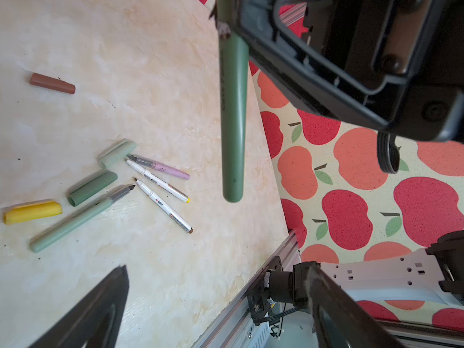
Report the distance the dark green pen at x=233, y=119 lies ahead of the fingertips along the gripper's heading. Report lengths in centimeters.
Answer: About 2.3 centimeters
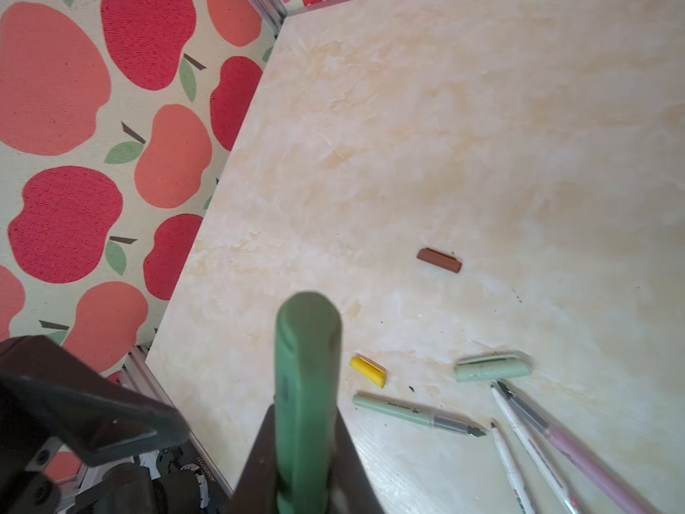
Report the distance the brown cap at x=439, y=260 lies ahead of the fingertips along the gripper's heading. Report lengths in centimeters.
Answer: About 20.4 centimeters
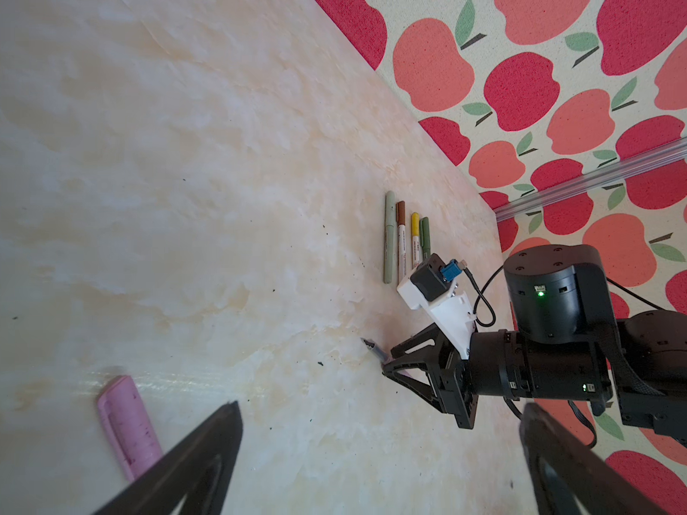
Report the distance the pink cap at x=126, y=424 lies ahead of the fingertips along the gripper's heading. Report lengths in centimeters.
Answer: About 4.4 centimeters
